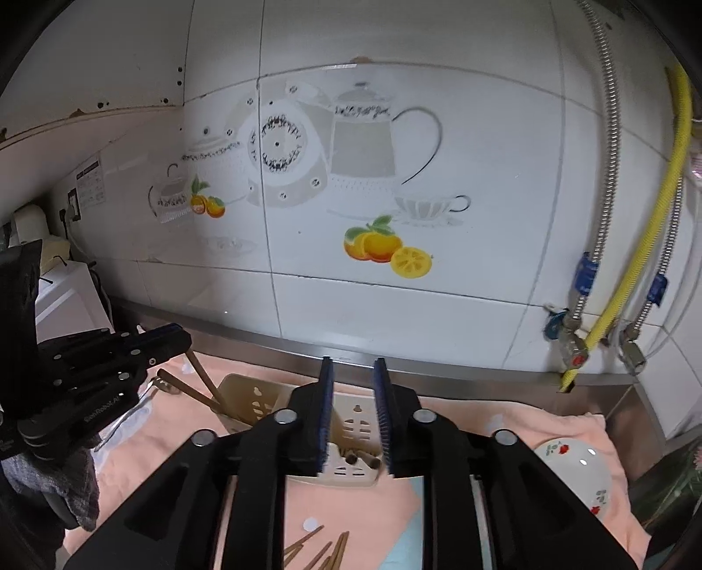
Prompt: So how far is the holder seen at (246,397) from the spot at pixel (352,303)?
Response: Straight line: 17.9 cm.

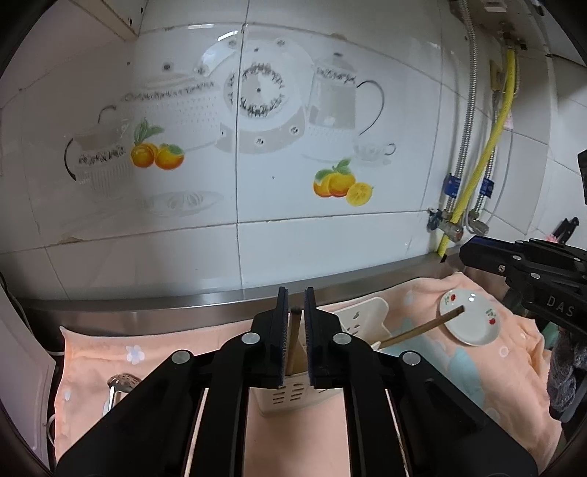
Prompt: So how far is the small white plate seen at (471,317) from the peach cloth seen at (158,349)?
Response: Straight line: 66.3 cm.

